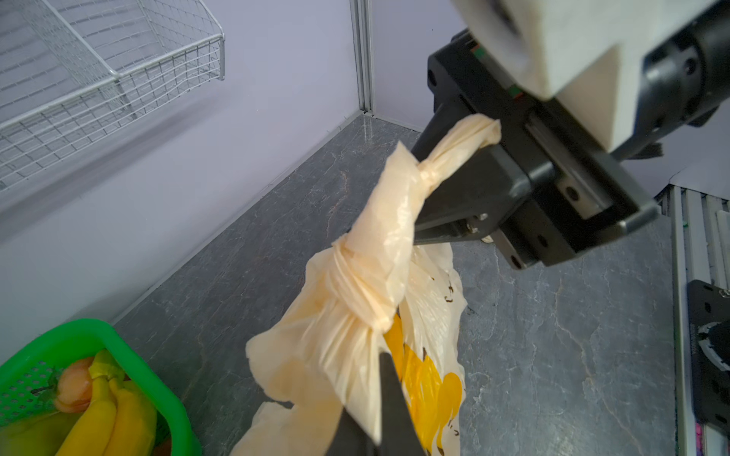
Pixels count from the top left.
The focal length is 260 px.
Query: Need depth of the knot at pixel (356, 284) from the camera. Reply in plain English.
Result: The knot at pixel (356, 284) appears at a camera distance of 82 millimetres.
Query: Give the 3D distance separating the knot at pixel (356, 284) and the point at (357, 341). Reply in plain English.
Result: Measured in 3D, the distance from the knot at pixel (356, 284) to the point at (357, 341) is 16 millimetres.
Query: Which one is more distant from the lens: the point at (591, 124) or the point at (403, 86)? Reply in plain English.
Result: In terms of distance to the camera, between the point at (591, 124) and the point at (403, 86) the larger belongs to the point at (403, 86).
